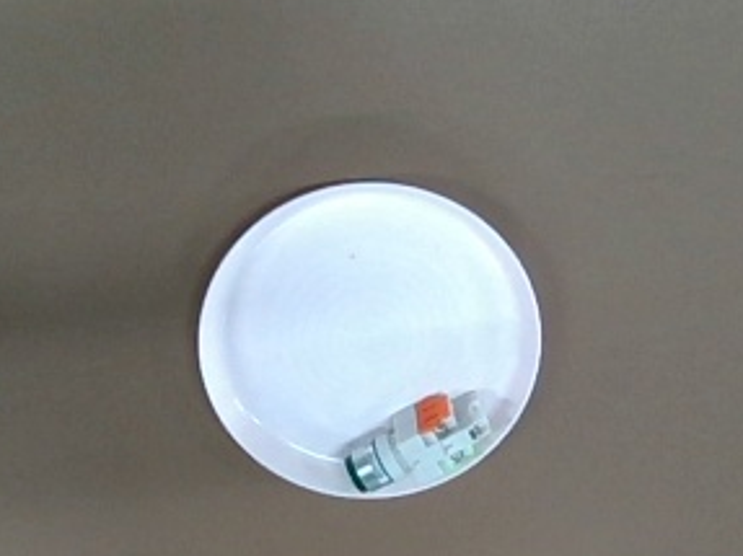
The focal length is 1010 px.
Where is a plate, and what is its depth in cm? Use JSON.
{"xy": [371, 296], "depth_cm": 54.3}
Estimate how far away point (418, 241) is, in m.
0.529
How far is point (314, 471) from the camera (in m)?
0.579
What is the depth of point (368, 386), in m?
0.567
